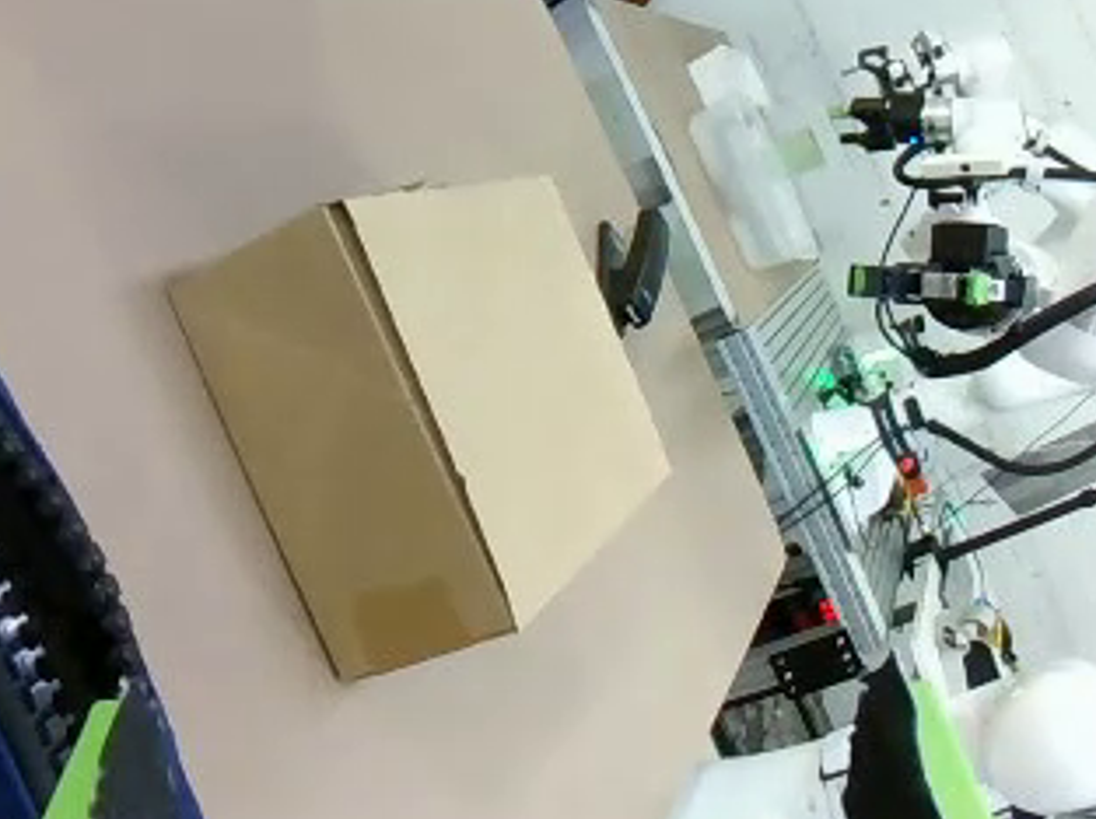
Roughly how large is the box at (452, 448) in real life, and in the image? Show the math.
Real size ≈ 17.8 cm
Opposite edges: (344, 200), (527, 620)
Size in the image = √((527 - 344)² + (620 - 200)²) = 458 px
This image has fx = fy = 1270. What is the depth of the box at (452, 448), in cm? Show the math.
Distance from the camera = focal length × real size / size in the image = 1270 × 17.8 / 458 = 49.4 cm
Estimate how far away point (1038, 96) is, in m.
3.13
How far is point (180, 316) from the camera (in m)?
0.53
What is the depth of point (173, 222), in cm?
54.7
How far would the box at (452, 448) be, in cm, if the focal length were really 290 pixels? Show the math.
Distance from the camera = focal length × real size / size in the image = 290 × 17.8 / 458 = 11.3 cm
